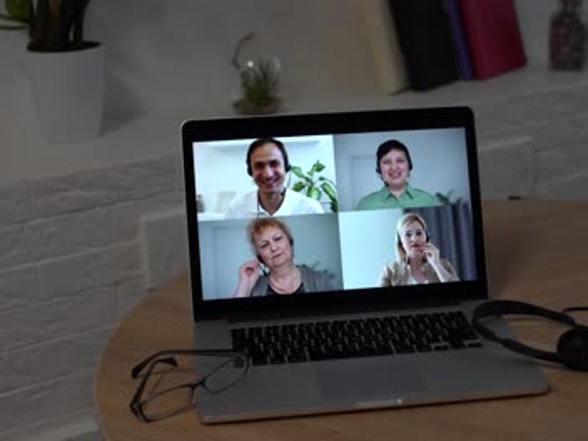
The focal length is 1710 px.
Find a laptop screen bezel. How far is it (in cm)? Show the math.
Pixel: (333, 127)
Endpoints: (186, 207), (480, 204)
Apparent size = √((480 − 186)² + (207 − 204)²) = 294 px
Physical size ≈ 34.4 cm
Depth = focal length × physical size ÷ apparent size = 1710 × 34.4 ÷ 294 = 200.1 cm
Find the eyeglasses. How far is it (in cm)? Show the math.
Pixel: (177, 385)
Endpoints: (131, 401), (246, 358)
Apparent size = √((246 − 131)² + (401 − 358)²) = 123 px
Physical size ≈ 13.3 cm
Depth = focal length × physical size ÷ apparent size = 1710 × 13.3 ÷ 123 = 184.9 cm
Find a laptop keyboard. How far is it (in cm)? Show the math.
Pixel: (354, 338)
Endpoints: (234, 344), (471, 331)
Apparent size = √((471 − 234)² + (344 − 331)²) = 237 px
Physical size ≈ 26.8 cm
Depth = focal length × physical size ÷ apparent size = 1710 × 26.8 ÷ 237 = 193.4 cm
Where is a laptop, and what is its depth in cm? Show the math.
Pixel: (349, 264)
Endpoints: (186, 124), (523, 395)
Apparent size = √((523 − 186)² + (395 − 124)²) = 432 px
Physical size ≈ 50.3 cm
Depth = focal length × physical size ÷ apparent size = 1710 × 50.3 ÷ 432 = 199.1 cm
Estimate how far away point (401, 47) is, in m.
3.044
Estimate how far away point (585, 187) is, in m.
3.294
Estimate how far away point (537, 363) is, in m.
1.890
